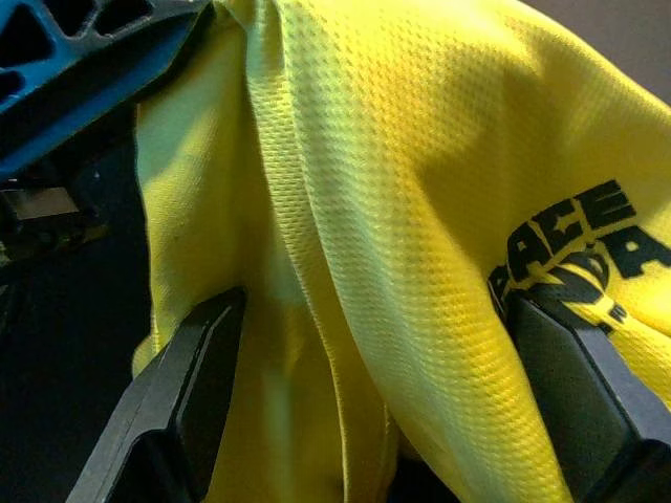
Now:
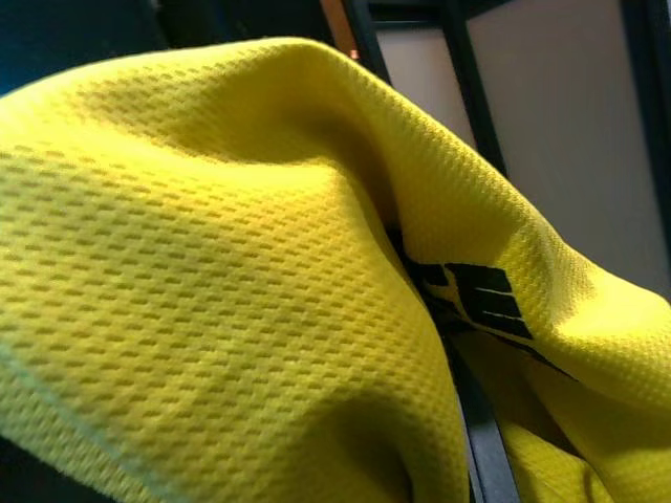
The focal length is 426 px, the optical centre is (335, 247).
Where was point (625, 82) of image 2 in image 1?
out of view
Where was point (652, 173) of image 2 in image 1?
out of view
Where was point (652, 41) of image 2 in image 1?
out of view
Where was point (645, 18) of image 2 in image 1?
out of view
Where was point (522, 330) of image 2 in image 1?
on the gripper
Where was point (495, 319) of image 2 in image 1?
on the gripper
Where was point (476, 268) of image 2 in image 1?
on the gripper
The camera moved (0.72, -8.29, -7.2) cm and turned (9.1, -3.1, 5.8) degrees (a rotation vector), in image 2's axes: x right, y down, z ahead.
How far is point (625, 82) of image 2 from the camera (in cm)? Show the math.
In image 1: out of view, so can't triangulate
Depth: about 76.3 cm
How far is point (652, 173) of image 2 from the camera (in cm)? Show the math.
In image 1: out of view, so can't triangulate
Depth: about 78.3 cm
